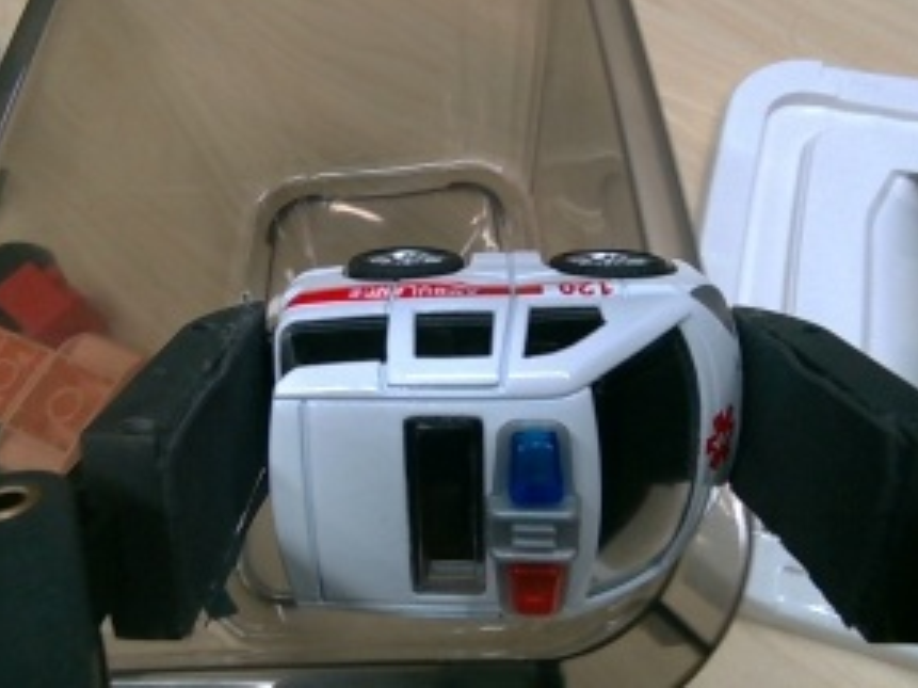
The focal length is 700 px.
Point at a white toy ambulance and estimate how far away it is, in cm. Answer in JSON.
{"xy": [506, 392], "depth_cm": 7.3}
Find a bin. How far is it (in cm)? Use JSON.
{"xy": [356, 88], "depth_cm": 28.4}
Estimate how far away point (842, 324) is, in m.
0.253
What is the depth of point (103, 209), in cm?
21.7
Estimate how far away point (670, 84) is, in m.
0.330
